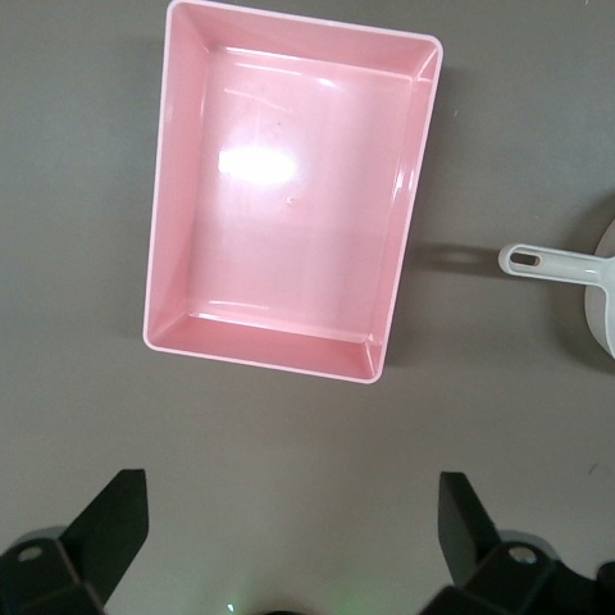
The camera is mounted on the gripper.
[request] What is the handle at (x=560, y=263)'s position relative to the fingertips, in the tool frame?
[reply] Go 246 mm to the right, 83 mm up and 338 mm forward.
